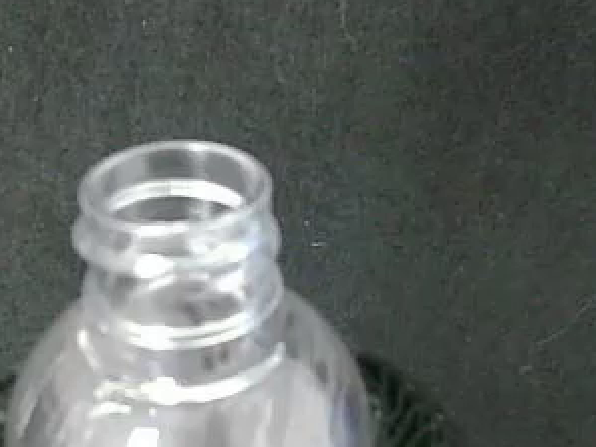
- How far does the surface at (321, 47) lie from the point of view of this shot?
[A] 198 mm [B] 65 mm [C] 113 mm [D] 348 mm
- A
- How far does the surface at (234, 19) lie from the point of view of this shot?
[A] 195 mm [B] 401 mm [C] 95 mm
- A
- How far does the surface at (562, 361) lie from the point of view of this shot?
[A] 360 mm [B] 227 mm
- B
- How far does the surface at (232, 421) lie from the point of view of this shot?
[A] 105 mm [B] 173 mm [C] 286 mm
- A
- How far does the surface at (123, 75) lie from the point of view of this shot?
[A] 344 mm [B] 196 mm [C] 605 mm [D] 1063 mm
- B
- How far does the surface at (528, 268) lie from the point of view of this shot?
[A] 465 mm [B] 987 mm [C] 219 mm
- C
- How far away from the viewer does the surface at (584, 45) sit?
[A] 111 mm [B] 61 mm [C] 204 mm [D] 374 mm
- C
